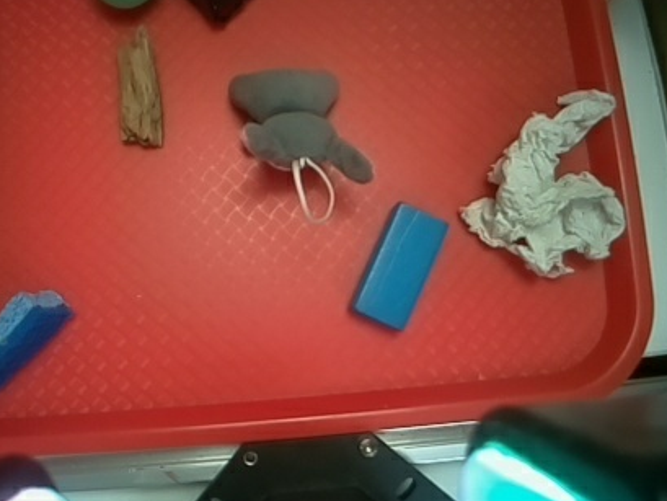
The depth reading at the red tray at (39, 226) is 27.1 cm.
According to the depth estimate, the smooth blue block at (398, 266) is 27.6 cm from the camera.
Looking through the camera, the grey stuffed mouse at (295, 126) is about 25.5 cm away.
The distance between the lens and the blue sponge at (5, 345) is 24.7 cm.
